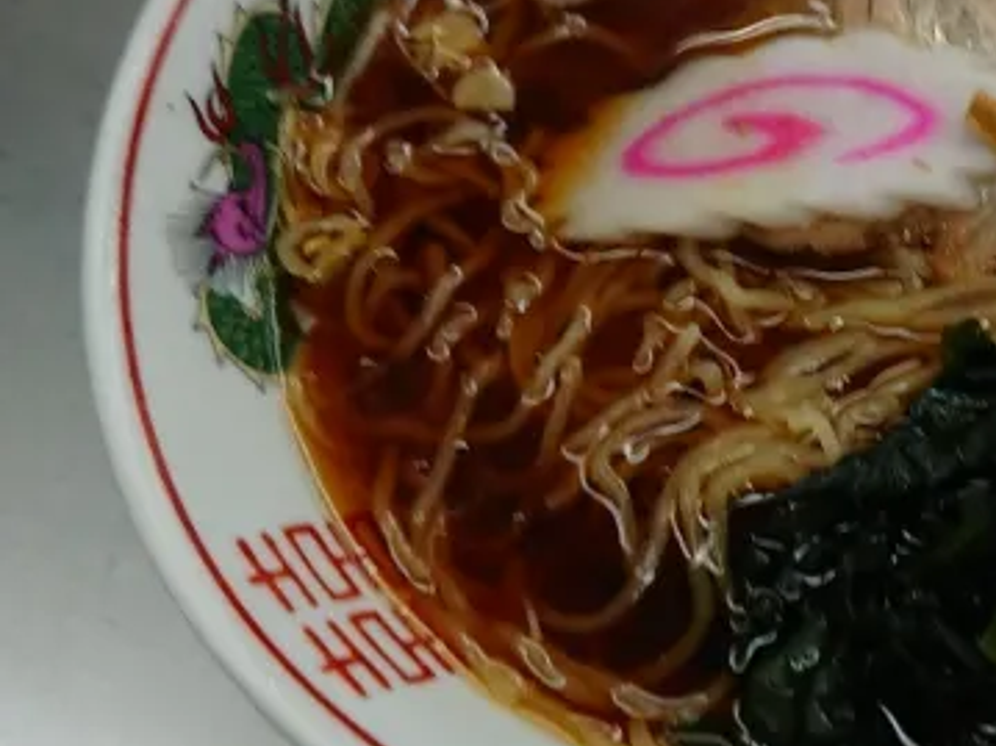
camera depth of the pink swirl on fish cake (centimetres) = 38.6
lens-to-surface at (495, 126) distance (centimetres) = 38.7
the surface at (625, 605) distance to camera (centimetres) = 34.4
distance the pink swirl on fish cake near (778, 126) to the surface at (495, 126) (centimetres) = 3.9
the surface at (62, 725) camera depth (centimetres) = 36.0
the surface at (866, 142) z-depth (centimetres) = 38.5
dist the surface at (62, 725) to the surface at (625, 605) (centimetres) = 7.7
